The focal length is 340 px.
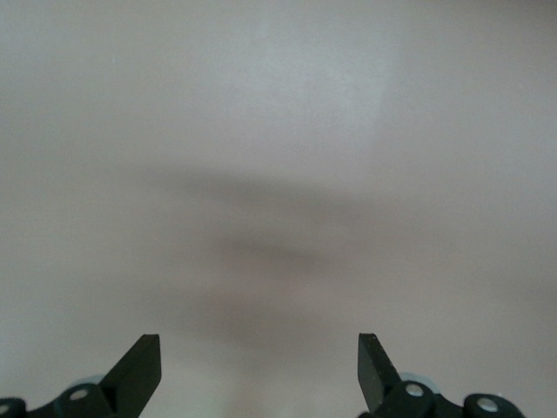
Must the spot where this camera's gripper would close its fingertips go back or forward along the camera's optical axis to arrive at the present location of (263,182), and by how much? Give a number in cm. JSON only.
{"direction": "forward", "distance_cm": 32.2}

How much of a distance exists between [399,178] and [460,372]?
34.4cm

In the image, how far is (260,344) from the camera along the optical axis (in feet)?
1.82

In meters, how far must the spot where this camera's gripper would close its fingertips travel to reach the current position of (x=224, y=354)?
0.44

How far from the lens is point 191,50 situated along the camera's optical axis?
1.447 ft

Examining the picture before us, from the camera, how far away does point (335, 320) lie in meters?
0.54

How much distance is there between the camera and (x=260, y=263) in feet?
1.70

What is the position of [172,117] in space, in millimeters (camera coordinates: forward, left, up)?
(464, 150, 132)

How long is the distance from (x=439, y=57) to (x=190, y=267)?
1.496 ft

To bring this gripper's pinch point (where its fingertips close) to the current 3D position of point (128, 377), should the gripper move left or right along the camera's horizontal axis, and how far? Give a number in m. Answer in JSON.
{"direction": "left", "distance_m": 0.045}

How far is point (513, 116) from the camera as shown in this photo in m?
0.44

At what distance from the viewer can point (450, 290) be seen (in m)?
0.51

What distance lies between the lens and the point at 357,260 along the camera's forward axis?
0.51 metres

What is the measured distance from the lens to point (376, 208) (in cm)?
48.8

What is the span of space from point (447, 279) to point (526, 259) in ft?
0.38

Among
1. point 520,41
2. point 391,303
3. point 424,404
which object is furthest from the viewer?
point 391,303

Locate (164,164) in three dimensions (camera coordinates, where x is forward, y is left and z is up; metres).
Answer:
(0.483, 0.168, 0.070)

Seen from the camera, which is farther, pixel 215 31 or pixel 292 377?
pixel 292 377

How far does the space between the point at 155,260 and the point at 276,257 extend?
18.8 centimetres

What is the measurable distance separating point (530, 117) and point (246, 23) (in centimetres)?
39.0

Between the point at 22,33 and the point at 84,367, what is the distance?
1.706 ft

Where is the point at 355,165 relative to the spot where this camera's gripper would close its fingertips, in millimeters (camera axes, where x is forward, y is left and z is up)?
(309, -114, 129)

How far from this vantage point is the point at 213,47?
43.9 centimetres

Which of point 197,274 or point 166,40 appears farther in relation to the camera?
point 197,274

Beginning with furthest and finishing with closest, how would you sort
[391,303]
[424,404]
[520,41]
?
[391,303]
[520,41]
[424,404]

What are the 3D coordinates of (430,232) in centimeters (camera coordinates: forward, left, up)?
(49.0, -21.7, -2.8)

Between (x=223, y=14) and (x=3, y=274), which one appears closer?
(x=223, y=14)
